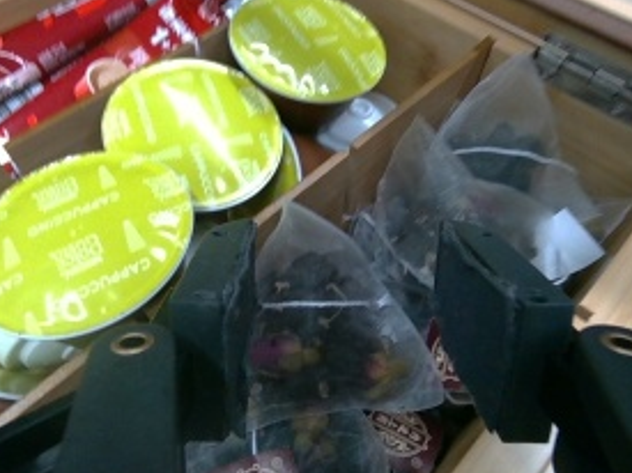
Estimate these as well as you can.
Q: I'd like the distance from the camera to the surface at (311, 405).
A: 5 inches
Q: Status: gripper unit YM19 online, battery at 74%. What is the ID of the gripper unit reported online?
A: The gripper unit's ID is YM19.
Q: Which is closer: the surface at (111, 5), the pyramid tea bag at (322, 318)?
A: The pyramid tea bag at (322, 318)
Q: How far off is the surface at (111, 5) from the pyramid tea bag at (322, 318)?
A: 5 inches
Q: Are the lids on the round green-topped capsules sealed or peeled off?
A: Sealed
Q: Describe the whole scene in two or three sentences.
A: A wooden box with divided compartments holds round capsules with shiny lime-green lids, red packets and sheer pyramid-shaped bags with dark contents. Two dark gripper fingers reach in from the bottom of the view, on either side of one of the sheer bags.
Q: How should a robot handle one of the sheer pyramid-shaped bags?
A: Grip it gently so that the thin mesh doesn't tear and the contents aren't crushed.
